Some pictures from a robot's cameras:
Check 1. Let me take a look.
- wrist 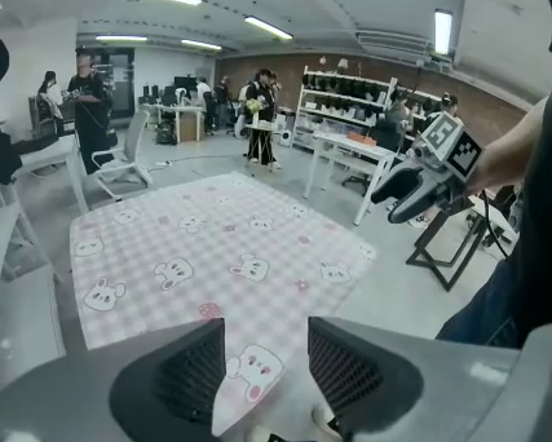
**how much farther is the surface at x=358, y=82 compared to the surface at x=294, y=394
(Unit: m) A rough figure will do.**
2.4

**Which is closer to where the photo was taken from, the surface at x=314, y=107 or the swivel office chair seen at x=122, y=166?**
swivel office chair seen at x=122, y=166

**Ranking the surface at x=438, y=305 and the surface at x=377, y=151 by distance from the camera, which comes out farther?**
surface at x=377, y=151

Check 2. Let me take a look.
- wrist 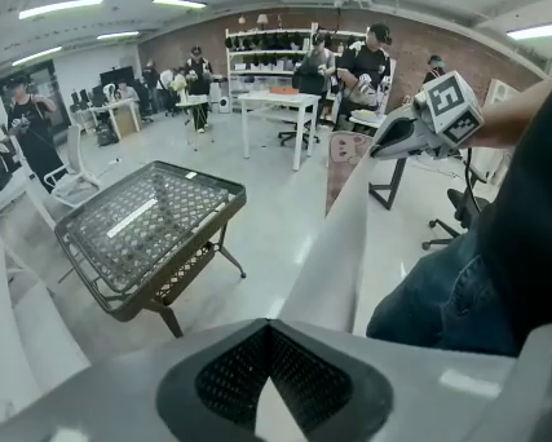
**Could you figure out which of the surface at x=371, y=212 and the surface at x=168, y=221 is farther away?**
surface at x=371, y=212

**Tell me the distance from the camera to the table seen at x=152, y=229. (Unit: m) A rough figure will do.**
0.6

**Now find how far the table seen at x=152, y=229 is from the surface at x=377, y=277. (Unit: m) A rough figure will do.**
1.3

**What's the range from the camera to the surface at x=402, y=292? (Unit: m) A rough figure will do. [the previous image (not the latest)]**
1.3

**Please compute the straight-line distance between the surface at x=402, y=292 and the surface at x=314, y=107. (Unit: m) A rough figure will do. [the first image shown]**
3.9

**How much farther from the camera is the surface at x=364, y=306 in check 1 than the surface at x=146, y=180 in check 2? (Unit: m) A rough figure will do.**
0.3

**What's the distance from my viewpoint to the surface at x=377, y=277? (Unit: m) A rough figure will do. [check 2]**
1.2

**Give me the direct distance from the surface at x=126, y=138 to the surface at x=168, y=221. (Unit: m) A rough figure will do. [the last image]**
4.0

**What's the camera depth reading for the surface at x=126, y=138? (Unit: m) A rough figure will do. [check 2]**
3.1

